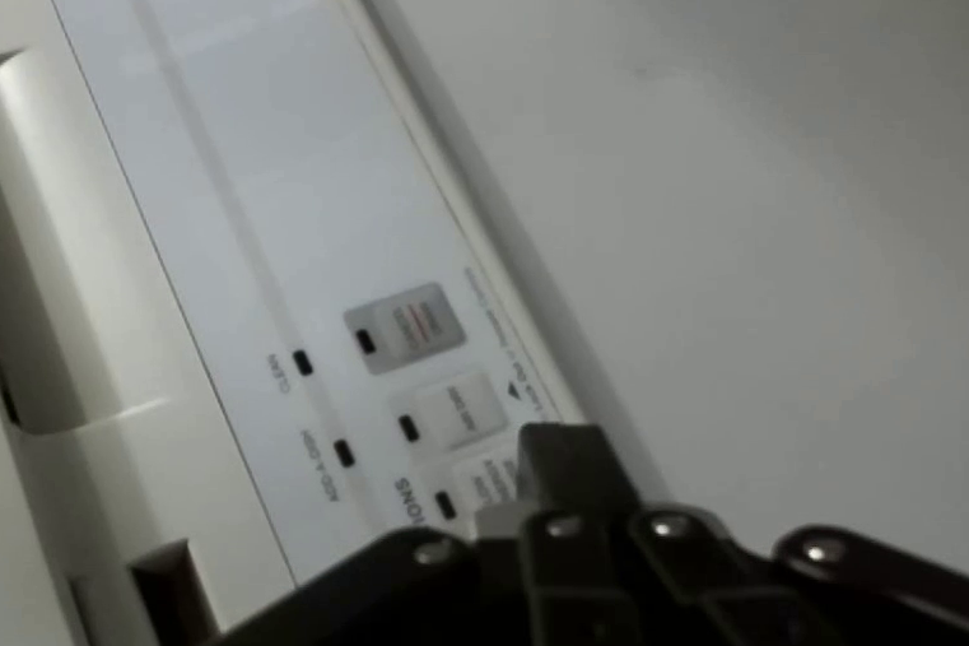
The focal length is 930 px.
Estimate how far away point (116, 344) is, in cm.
19.6
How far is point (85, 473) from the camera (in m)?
0.18
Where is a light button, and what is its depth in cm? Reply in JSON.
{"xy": [483, 478], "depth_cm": 19.9}
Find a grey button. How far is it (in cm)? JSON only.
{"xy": [404, 328], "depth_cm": 20.9}
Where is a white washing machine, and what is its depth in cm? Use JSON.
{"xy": [800, 231], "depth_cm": 28.6}
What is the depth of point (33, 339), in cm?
19.9
